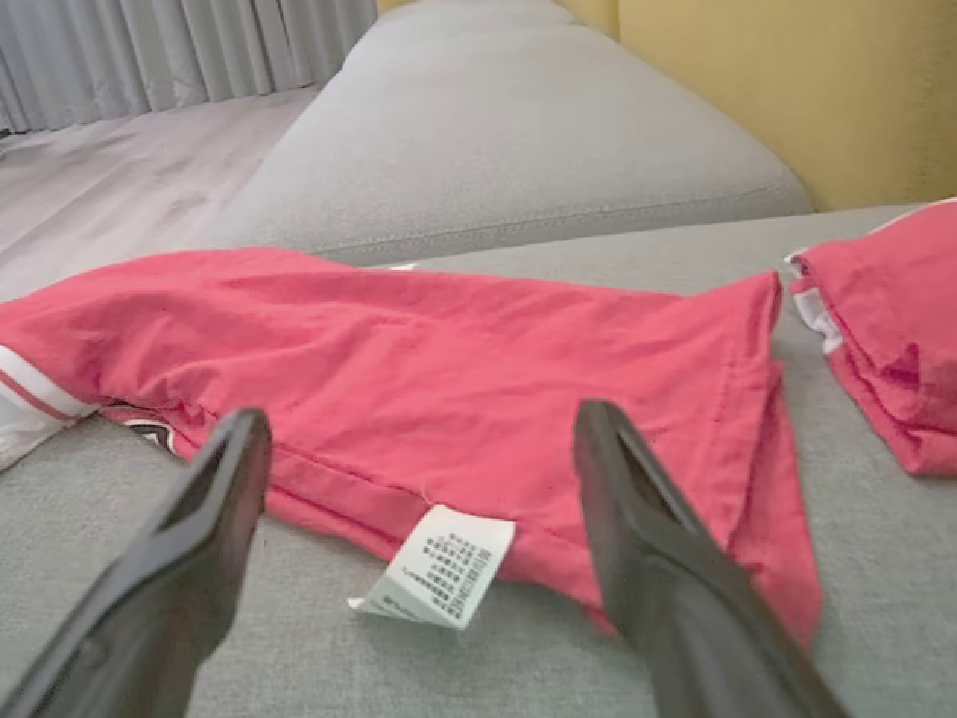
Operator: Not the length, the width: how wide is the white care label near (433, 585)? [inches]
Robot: Around 1.0 inches across.
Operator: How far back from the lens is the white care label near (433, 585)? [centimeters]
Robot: 19.8 centimeters or so.
